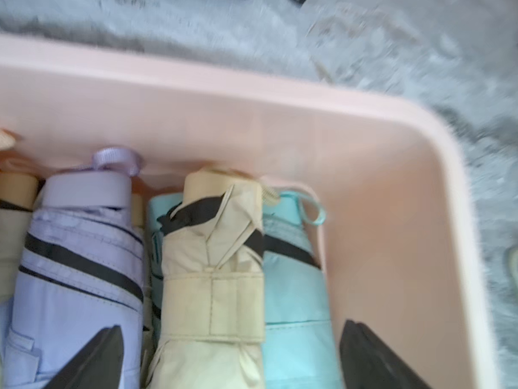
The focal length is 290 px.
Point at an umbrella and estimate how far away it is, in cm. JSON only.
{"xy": [207, 365], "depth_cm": 13.6}
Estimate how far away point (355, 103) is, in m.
0.12
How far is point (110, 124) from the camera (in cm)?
14.0
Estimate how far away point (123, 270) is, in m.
0.16
